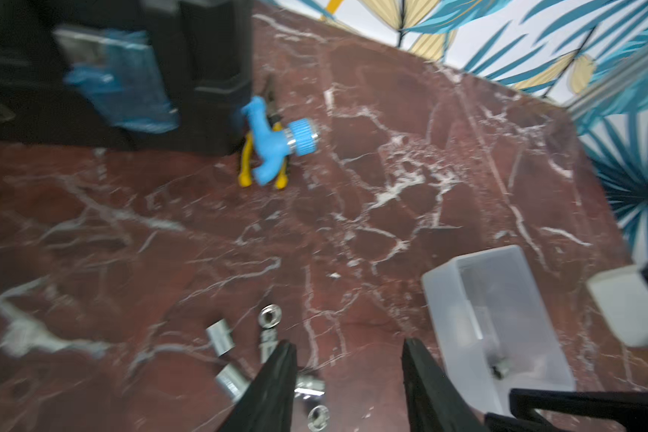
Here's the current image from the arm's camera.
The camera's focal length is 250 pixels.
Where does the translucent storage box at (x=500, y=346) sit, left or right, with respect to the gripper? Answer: right
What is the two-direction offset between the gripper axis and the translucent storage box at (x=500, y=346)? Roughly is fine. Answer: right by 8 in, then down by 8 in
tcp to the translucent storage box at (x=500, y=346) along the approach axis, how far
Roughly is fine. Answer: 6 in
